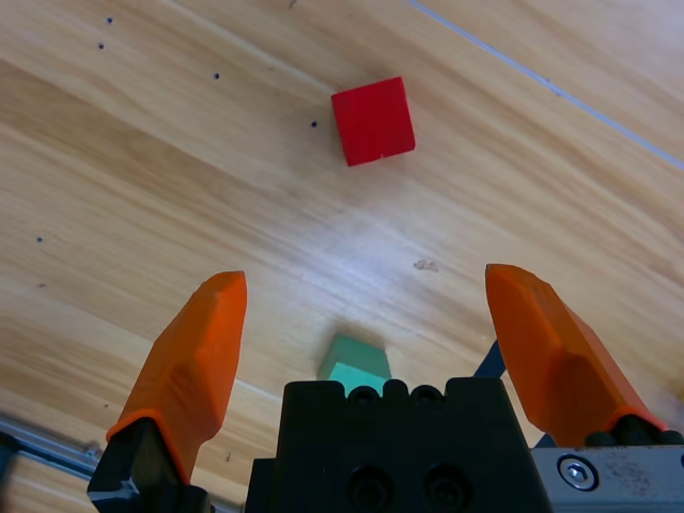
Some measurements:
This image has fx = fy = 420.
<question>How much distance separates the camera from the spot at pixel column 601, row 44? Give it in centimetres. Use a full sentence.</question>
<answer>The spot at pixel column 601, row 44 sits 25.6cm from the camera.</answer>
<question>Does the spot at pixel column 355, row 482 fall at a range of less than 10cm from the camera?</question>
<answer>Yes</answer>
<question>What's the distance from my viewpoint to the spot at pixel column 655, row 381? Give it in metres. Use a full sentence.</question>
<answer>From the lens, the spot at pixel column 655, row 381 is about 0.325m away.</answer>
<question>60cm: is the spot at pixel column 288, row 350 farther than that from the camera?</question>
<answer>No</answer>
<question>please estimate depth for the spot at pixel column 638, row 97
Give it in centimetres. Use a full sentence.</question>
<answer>Seen from the camera, the spot at pixel column 638, row 97 lies at a depth of 26.5cm.</answer>
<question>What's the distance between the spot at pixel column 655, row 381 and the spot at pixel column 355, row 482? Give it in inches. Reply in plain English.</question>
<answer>Straight-line distance, the spot at pixel column 655, row 381 to the spot at pixel column 355, row 482: 14.2in.</answer>
